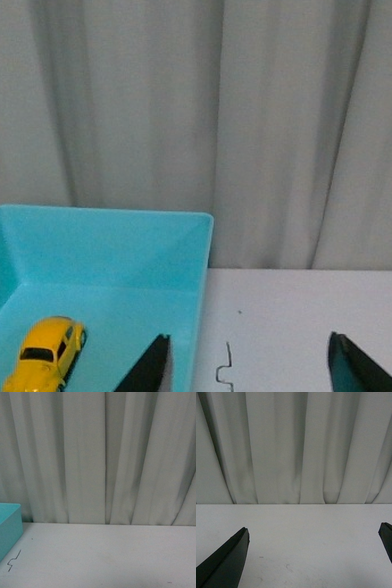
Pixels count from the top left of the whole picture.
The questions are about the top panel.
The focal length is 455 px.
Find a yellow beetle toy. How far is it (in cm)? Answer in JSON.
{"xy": [44, 362], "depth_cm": 38.4}
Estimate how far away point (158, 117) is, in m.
0.460
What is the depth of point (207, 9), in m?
0.403
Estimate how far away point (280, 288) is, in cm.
54.3
